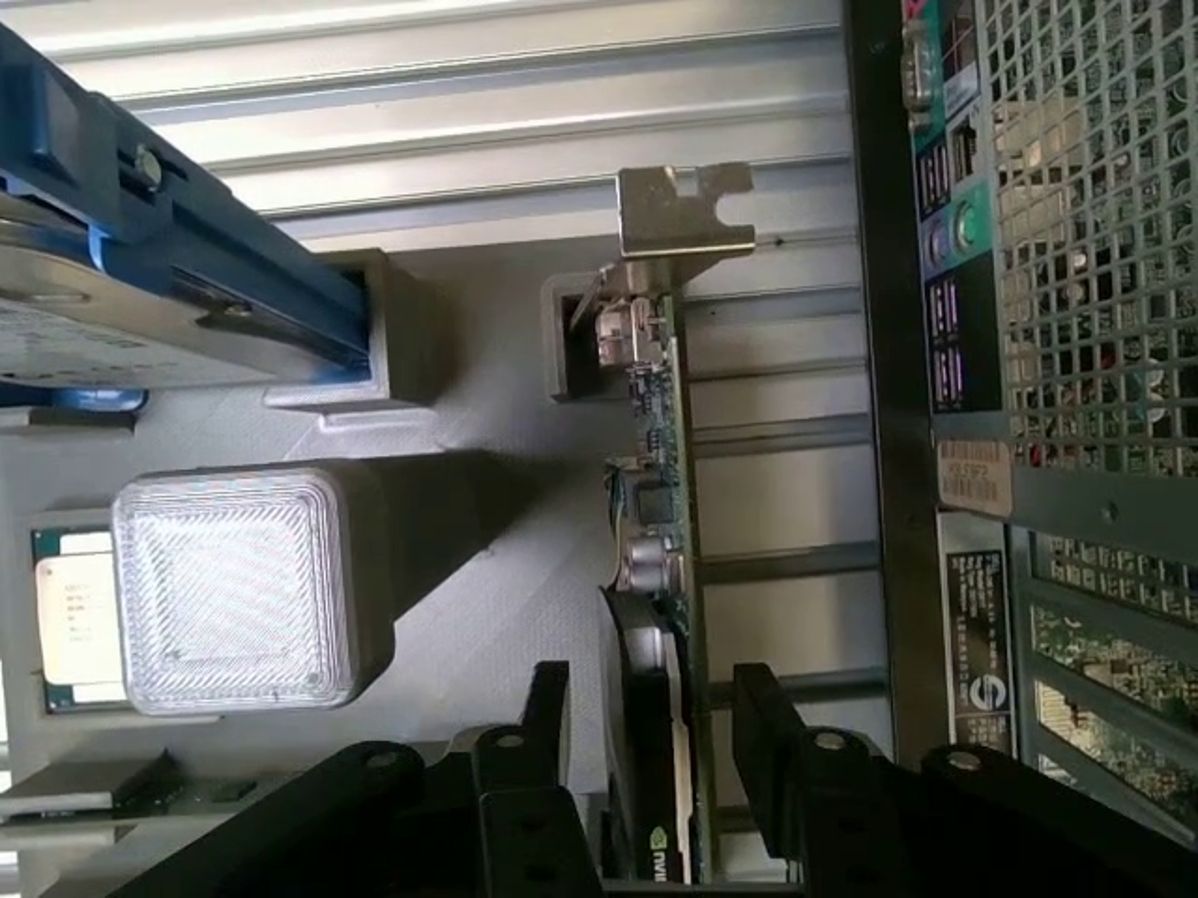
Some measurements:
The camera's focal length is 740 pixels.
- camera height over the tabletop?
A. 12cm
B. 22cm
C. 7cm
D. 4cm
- B
